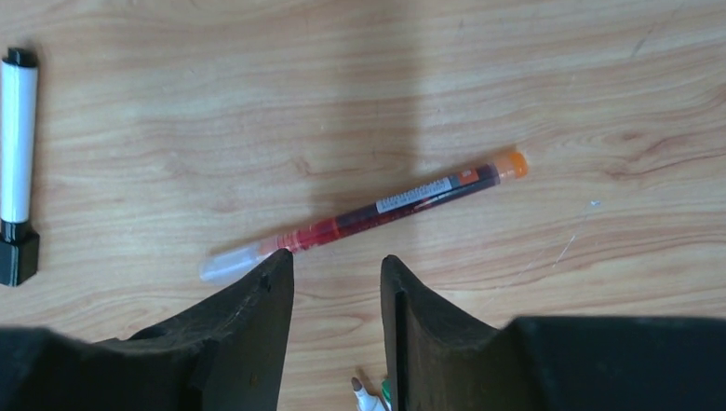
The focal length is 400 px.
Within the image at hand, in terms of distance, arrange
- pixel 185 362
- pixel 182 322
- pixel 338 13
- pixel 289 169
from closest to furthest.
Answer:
1. pixel 185 362
2. pixel 182 322
3. pixel 338 13
4. pixel 289 169

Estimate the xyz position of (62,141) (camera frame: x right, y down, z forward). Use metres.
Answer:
(-0.122, -0.026, 0.157)

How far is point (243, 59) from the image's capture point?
0.144m

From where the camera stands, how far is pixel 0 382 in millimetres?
30

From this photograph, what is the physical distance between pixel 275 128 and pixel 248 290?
2.93 inches

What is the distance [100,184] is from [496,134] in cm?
16.3

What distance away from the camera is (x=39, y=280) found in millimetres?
185

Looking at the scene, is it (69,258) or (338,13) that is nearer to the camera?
(338,13)

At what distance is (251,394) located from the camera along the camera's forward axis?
86 mm

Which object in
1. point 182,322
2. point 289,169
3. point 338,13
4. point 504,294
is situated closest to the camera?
point 182,322

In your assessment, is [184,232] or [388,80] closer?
[388,80]

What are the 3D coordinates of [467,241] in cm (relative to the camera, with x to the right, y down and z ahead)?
(4.5, 1.6, 17.3)

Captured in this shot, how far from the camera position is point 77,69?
14.6 cm

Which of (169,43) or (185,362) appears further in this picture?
(169,43)

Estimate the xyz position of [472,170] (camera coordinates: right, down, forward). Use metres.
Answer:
(0.042, -0.013, 0.154)

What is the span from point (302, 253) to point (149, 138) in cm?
7.8

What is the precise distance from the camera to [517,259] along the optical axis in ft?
0.578

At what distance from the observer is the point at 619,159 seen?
0.157 metres

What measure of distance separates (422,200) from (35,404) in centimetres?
13.5

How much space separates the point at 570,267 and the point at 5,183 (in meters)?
0.240

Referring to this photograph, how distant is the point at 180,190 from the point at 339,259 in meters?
0.074

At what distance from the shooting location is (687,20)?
0.450 ft

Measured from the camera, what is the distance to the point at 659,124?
0.151m
